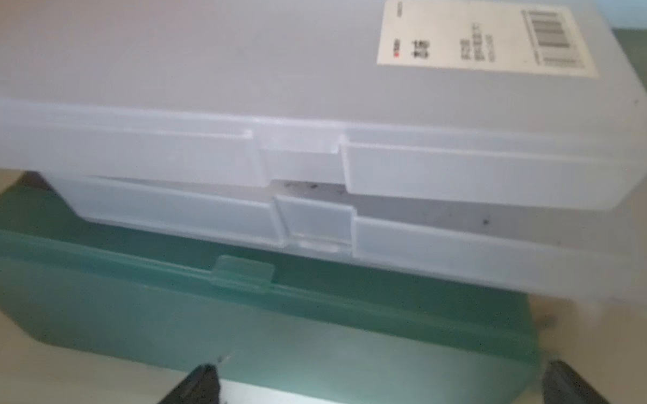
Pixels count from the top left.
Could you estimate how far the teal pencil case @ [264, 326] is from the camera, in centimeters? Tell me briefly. Estimated at 13.1 cm.
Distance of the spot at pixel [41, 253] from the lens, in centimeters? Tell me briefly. That's 13.7 cm.
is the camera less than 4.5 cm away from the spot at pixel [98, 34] no
